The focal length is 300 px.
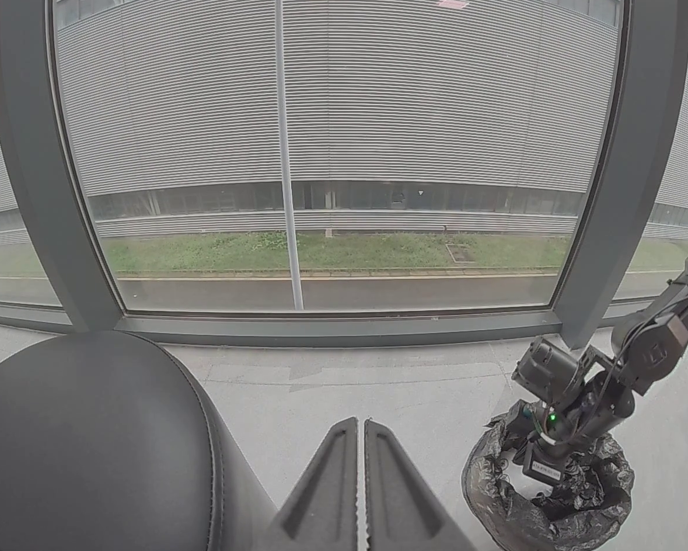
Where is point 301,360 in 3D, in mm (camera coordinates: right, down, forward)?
(-112, 224, 780)

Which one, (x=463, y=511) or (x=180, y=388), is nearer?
(x=180, y=388)

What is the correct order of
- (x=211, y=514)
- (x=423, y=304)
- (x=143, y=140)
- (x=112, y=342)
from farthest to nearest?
(x=423, y=304) > (x=143, y=140) > (x=112, y=342) > (x=211, y=514)

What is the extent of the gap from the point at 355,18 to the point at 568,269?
0.869 m

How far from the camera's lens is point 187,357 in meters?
0.783

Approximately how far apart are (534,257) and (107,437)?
0.963 meters

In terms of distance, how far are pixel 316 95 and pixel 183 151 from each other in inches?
12.86

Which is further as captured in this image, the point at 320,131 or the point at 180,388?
the point at 320,131

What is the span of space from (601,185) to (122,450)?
1.012 m

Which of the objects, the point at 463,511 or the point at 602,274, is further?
the point at 602,274

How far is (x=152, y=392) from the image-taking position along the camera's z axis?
20.0 cm

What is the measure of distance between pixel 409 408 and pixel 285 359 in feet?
1.122

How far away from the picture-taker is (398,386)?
0.711 m

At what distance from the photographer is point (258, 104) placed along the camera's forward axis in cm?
57.0

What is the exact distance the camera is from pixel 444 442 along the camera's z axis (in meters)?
0.581

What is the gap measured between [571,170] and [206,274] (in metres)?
1.020

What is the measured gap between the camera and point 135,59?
49.4 centimetres

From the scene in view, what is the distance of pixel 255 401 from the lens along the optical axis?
2.221 ft

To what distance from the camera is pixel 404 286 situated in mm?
824

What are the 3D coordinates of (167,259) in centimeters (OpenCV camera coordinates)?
(-48.5, -4.1, 76.8)

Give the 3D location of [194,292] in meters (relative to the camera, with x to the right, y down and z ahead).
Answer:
(-0.431, 0.051, 0.827)

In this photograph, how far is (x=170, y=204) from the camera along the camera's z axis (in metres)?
0.684

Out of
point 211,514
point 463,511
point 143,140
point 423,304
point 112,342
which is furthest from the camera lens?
point 423,304
